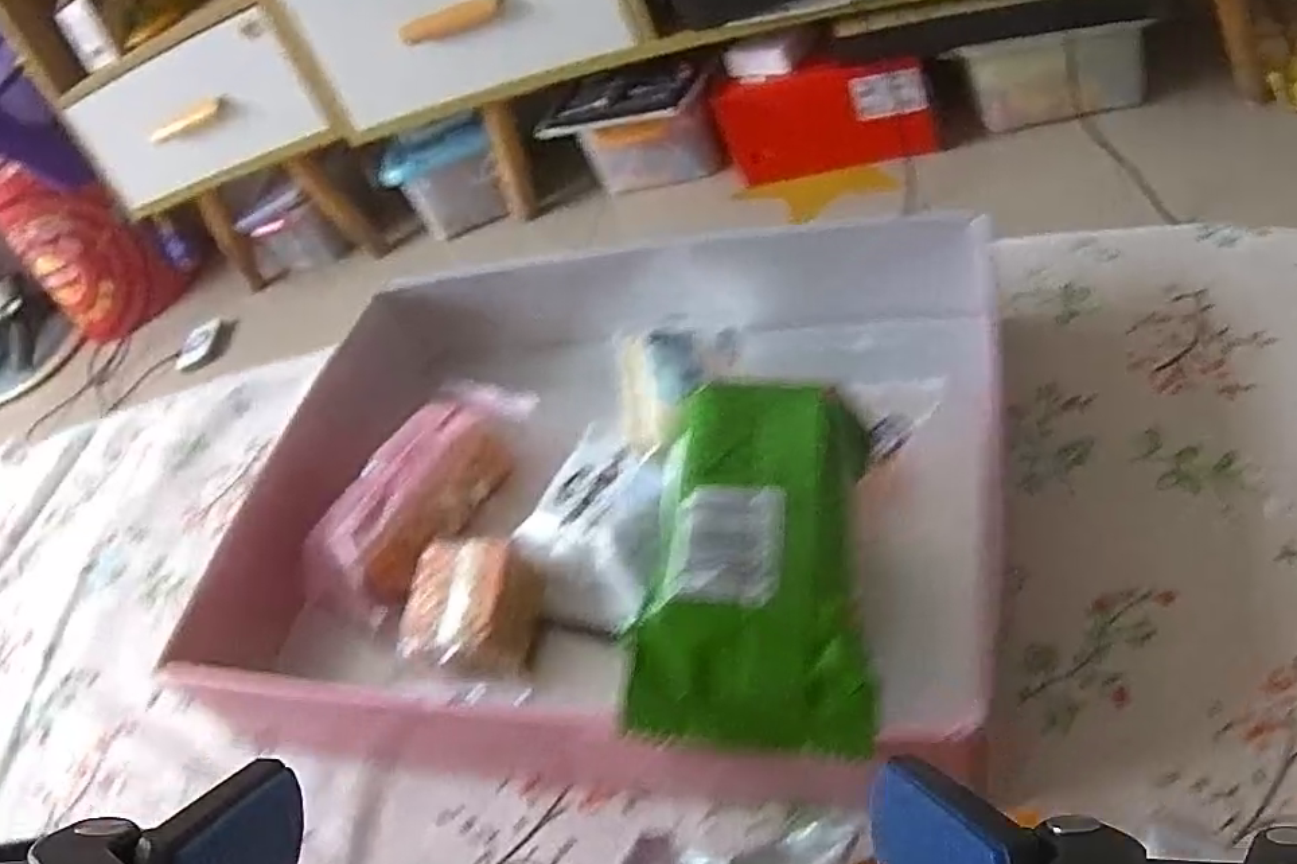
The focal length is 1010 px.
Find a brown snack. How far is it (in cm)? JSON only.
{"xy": [470, 618], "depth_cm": 29.5}
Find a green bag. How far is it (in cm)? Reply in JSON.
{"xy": [747, 642], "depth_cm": 20.7}
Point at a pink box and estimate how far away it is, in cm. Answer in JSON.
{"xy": [873, 307], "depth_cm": 34.9}
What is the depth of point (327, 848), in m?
0.29
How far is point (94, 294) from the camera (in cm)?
141.6
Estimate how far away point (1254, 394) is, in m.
0.27
